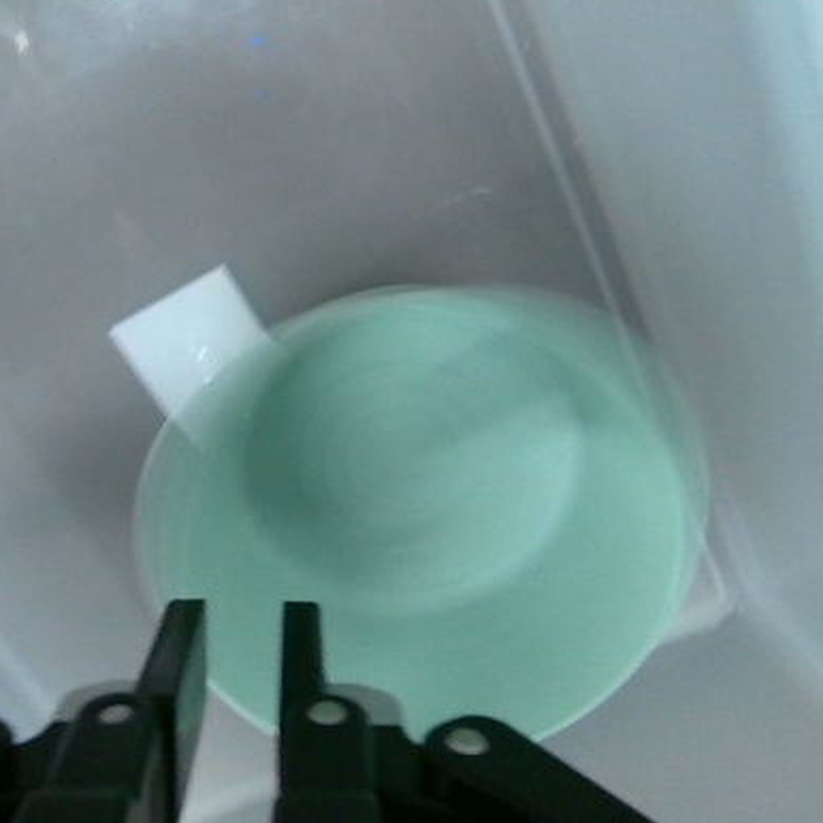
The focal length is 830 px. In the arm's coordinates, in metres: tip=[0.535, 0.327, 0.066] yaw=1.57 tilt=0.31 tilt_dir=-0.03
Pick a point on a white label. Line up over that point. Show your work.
White label: at (186, 340)
Going straight down, the gripper lands at: (256, 474)
Gap right in the image ≈ -0.017 m
Gap up in the image ≈ 0.036 m
Image right, in the arm's axes = (cos(yaw), sin(yaw)) = (cos(1.57), sin(1.57)) = (0.001, 1.000)
Image up, in the arm's axes = (-sin(yaw), cos(yaw)) = (-1.000, 0.001)
Move = gap right · image right + gap up · image up = -0.017 · (0.001, 1.000) + 0.036 · (-1.000, 0.001) = (-0.036, -0.017) m
Goal = tip + move = (0.535, 0.327) + (-0.036, -0.017) = (0.499, 0.310) m
Distance to move = √((-0.036)² + (-0.017)²) = 0.040 m
Lined up before the move (within 0.02 m)? 0.040 ≥ 0.02, so no
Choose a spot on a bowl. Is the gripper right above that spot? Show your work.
Bowl: at (425, 497)
Going straight down, the gripper lands at: (256, 474)
Gap right in the image ≈ 0.046 m
Gap up in the image ≈ -0.010 m
Image right, in the arm's axes = (cos(yaw), sin(yaw)) = (cos(1.57), sin(1.57)) = (0.001, 1.000)
Image up, in the arm's axes = (-sin(yaw), cos(yaw)) = (-1.000, 0.001)
Move = gap right · image right + gap up · image up = 0.046 · (0.001, 1.000) + (-0.010) · (-1.000, 0.001) = (0.010, 0.046) m
Goal = tip + move = (0.535, 0.327) + (0.010, 0.046) = (0.545, 0.373) m
Distance to move = √(0.010² + 0.046²) = 0.047 m
Lined up (within 0.02 m)? 0.047 ≥ 0.02, so no
